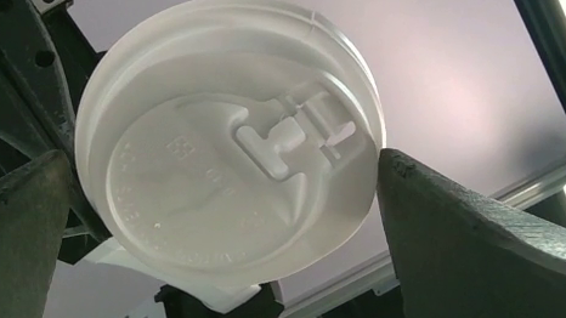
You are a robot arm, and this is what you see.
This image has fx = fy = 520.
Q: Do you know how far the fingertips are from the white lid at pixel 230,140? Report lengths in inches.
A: 0.5
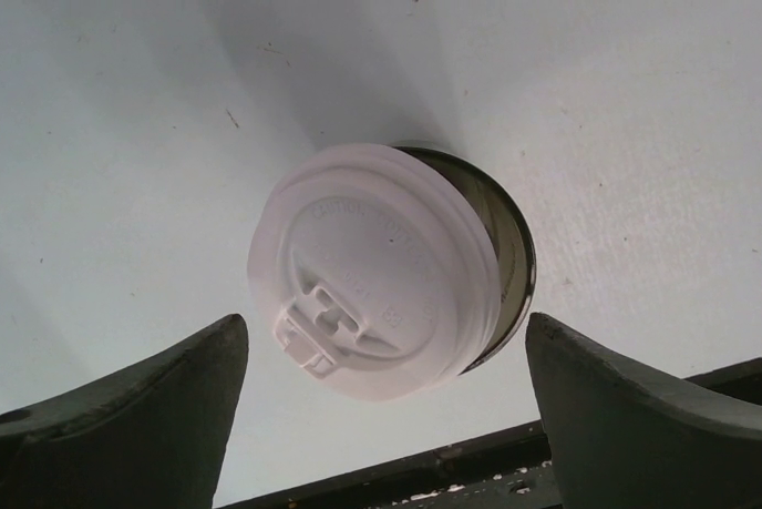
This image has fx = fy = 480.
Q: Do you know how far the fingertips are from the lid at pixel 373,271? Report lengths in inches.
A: 0.7
